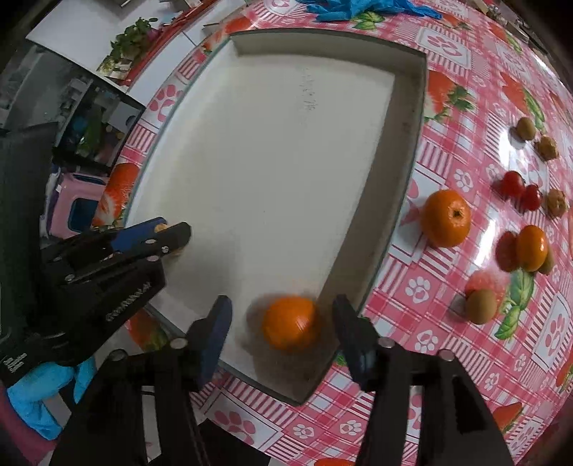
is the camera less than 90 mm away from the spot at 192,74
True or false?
False.
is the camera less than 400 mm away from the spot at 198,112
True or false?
True.
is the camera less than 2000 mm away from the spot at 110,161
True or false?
True.
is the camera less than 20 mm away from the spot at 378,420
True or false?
False.
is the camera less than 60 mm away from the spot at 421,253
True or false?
False.
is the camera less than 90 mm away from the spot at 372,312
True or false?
False.
